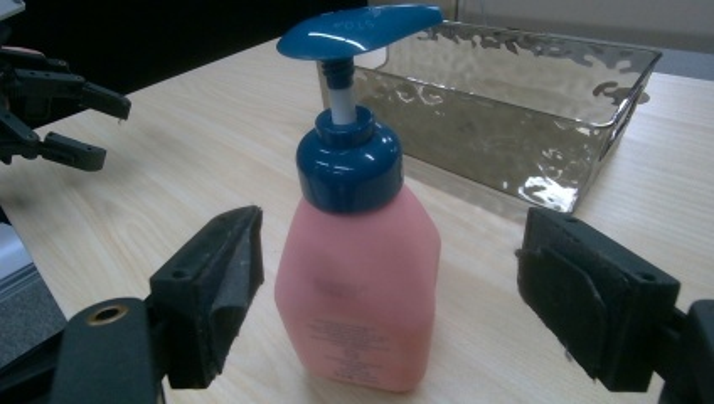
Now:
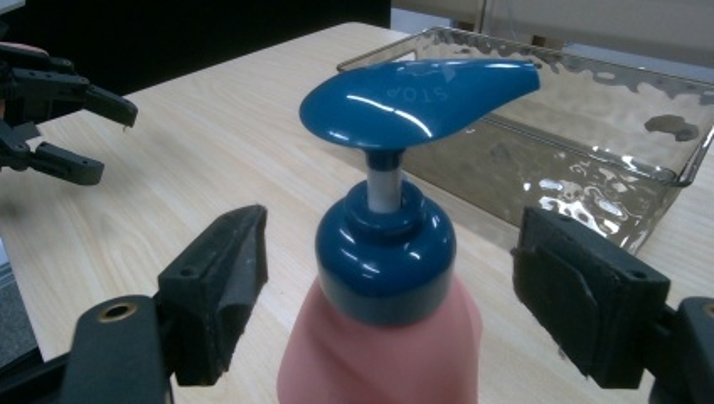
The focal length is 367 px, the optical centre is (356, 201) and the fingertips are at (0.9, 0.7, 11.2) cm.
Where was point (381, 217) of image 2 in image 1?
[342, 126]
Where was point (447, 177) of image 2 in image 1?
[419, 148]
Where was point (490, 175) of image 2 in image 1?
[455, 141]
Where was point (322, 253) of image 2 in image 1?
[302, 163]
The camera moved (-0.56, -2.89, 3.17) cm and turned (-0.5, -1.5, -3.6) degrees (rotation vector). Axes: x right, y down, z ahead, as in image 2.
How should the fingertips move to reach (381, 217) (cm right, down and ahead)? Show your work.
In image 1: (342, 126)
Lens distortion: small
Corrected for the turn = (342, 126) rotated by (0.5, 1.5, 3.6) degrees = (356, 122)
Parallax in y = 122 - 217 = -95 px
Pixels from centre = 122 - 201 = -79 px
Depth = (focal length * move down - pixels from centre * move ahead) / parallax = (367 * (-2.89) - (-79) * 3.17) / (-95) = (-1060.63 - (-250.43)) / (-95) = -810.2 / (-95) = 8.5 cm
Right of the camera = (x - centre x) * depth / focal length = (381 - 356) * 8.5 / 367 = 0.6 cm
Down from the camera = (y - centre y) * depth / focal length = (217 - 201) * 8.5 / 367 = 0.4 cm
From the fingertips = (right, down, depth) - fingertips = (0.6, 0.4, 8.5) - (0.9, 0.7, 11.2) = (-0.3, -0.3, -2.7) cm
Would the fingertips close on that exact spot? maybe
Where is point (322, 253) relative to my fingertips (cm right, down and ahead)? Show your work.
In image 1: (302, 163)
Lens distortion: small
Corrected for the turn = (302, 163) rotated by (0.5, 1.5, 3.6) degrees = (314, 157)
Parallax in y = 157 - 253 = -96 px
Pixels from centre = 157 - 201 = -44 px
Depth = (focal length * move down - pixels from centre * move ahead) / parallax = (367 * (-2.89) - (-44) * 3.17) / (-96) = (-1060.63 - (-139.48)) / (-96) = -921.15 / (-96) = 9.6 cm
Right of the camera = (x - centre x) * depth / focal length = (322 - 356) * 9.6 / 367 = -0.9 cm
Down from the camera = (y - centre y) * depth / focal length = (253 - 201) * 9.6 / 367 = 1.4 cm
From the fingertips = (right, down, depth) - fingertips = (-0.9, 1.4, 9.6) - (0.9, 0.7, 11.2) = (-1.8, 0.7, -1.6) cm
Would the fingertips close on that exact spot? yes
